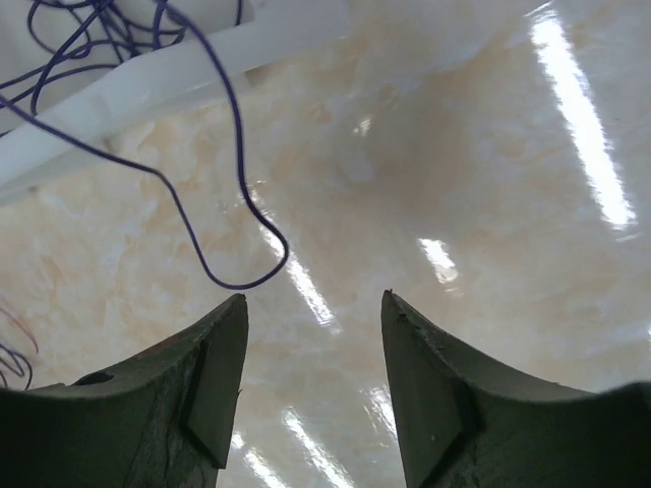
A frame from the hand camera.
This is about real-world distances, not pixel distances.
The distance of the point at (135, 162) from the point at (228, 226) is about 5.8 centimeters.
The distance from the point at (616, 443) to the point at (498, 290) is 14.4 centimeters.
The range from the camera to the point at (490, 279) is 17.3 centimeters.
Weighing the point at (498, 290) against the point at (135, 162) for camera distance, the nearer is the point at (498, 290).
From the look of it, the point at (436, 358) is 8.7 centimeters from the camera.
The point at (616, 443) has a depth from the camera of 3.8 centimeters.
The point at (228, 226) lies at roughly 20.3 centimeters from the camera.
